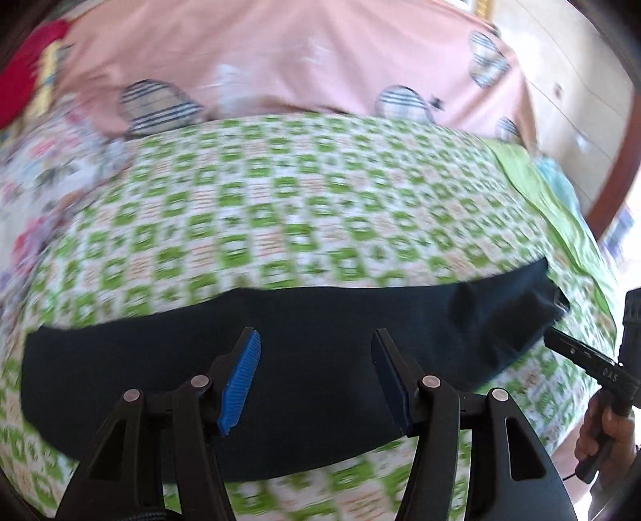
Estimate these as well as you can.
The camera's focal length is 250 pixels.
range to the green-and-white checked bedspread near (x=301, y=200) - 32 cm
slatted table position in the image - not in the image
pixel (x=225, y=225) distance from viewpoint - 28 cm
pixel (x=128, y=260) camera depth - 24 cm
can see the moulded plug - 0
